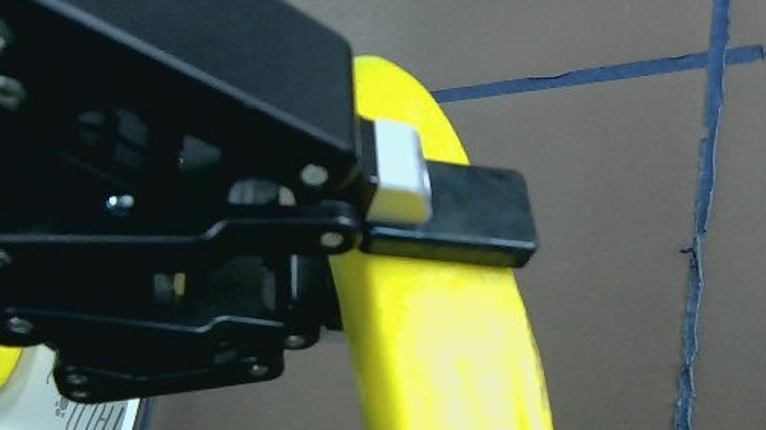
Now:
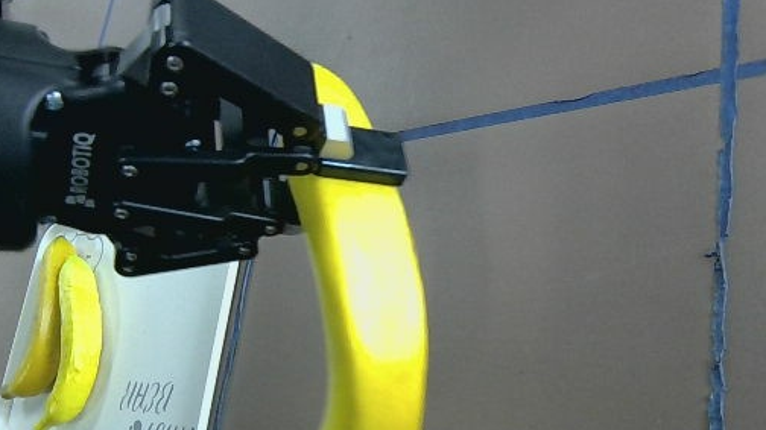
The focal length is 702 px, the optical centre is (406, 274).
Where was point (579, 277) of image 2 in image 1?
[546, 267]
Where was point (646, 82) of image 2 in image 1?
[629, 63]
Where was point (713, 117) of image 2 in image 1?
[698, 104]
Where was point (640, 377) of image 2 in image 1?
[604, 378]
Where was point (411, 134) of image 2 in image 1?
hidden
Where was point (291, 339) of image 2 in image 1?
hidden
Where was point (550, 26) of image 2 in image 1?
out of view
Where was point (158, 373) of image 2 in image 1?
hidden
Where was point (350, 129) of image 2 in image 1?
moved
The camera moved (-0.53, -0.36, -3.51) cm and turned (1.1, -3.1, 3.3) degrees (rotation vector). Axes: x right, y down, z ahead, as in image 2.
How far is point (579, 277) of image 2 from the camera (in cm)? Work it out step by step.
Same point in image 1: (546, 267)
Lens distortion: small
Without the rotation = (546, 267) rotated by (-1.1, 3.1, -3.3) degrees = (586, 271)
Parallax in x = 586 - 579 = 7 px, too small to triangulate
Estimated depth ≈ 43.6 cm
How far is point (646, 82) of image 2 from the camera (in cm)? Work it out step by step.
Same point in image 1: (629, 63)
Lens distortion: small
Without the rotation = (629, 63) rotated by (-1.1, 3.1, -3.3) degrees = (658, 60)
Parallax in y = 60 - 82 = -22 px
Pixels from centre = 60 - 274 = -214 px
Depth = (focal length * move down - pixels from centre * move ahead) / parallax = (702 * (-0.36) - (-214) * (-3.51)) / (-22) = (-252.72 - 751.14) / (-22) = -1003.86 / (-22) = 45.6 cm
